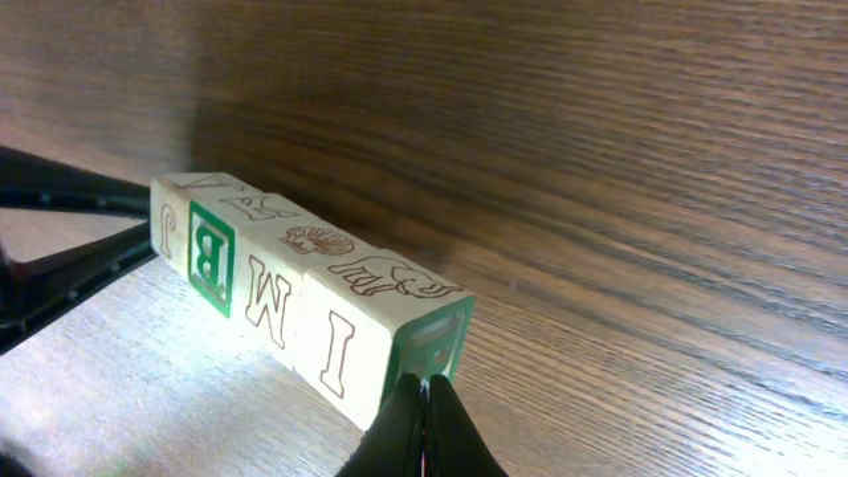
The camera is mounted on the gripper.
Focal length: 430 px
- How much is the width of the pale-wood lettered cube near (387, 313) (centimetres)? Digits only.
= 4.2
